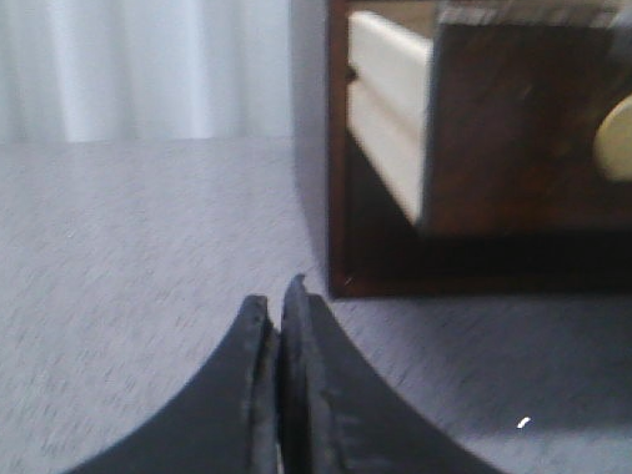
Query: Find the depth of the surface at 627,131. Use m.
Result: 0.201 m
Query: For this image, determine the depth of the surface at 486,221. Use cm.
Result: 21.3 cm
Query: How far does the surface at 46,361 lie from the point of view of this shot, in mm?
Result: 333 mm
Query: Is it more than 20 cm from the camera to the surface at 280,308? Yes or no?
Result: yes
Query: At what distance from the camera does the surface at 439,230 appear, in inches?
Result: 8.4 in
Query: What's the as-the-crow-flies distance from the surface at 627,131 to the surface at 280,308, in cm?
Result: 23.6 cm
